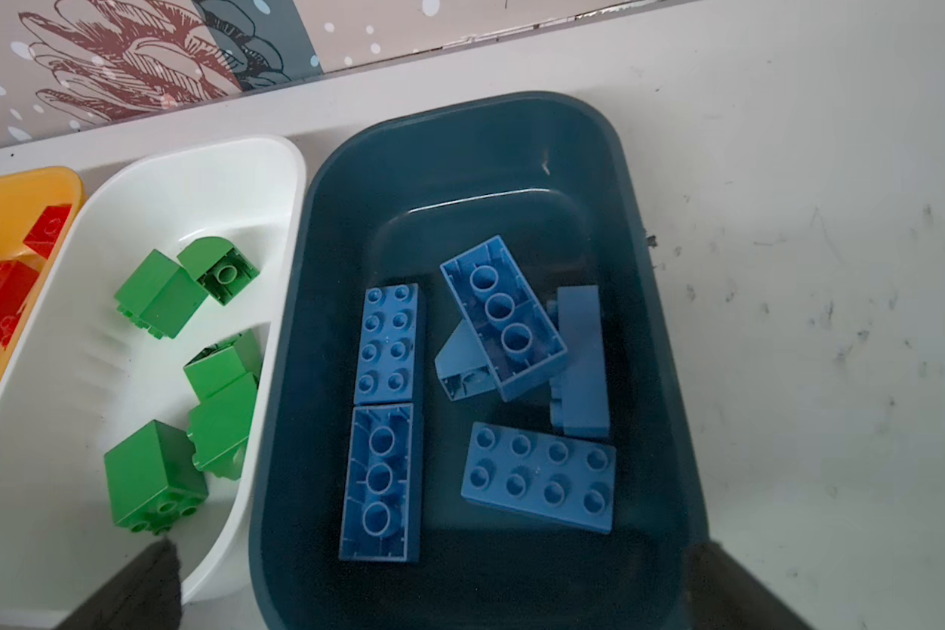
If I draw an arrow from the green brick seen at (x=155, y=482) to the gripper, does it point right or left?
Right
To guard the small blue brick seen at (x=543, y=476) against a sideways collision with the green brick seen at (x=155, y=482), on which side of the small blue brick seen at (x=543, y=476) should a bumper go, left or right?
Left
From which side should air be blown at the white container seen at (x=29, y=545) to move it away from the photo's middle, right or left?
Right
